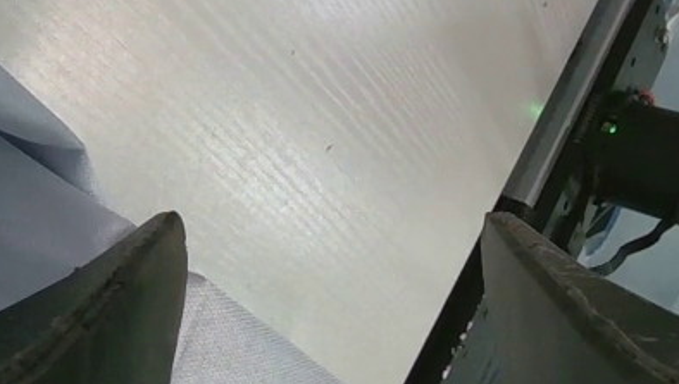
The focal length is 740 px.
[request] Which one is farther, camera-wise: the spot at (47, 119) or the spot at (188, 47)?
[reply] spot at (188, 47)
[request] In this picture, how far from the camera is the spot at (137, 150)? (Unit: metres) Leave out the unit.
[reply] 0.187
[request] At what distance from the camera does the spot at (40, 281) appear? (Unit: metres) Leave out the unit.
[reply] 0.169
[request] Tell me the distance between the camera and the spot at (655, 340). (Unit: metres) Leave out the unit.
[reply] 0.083
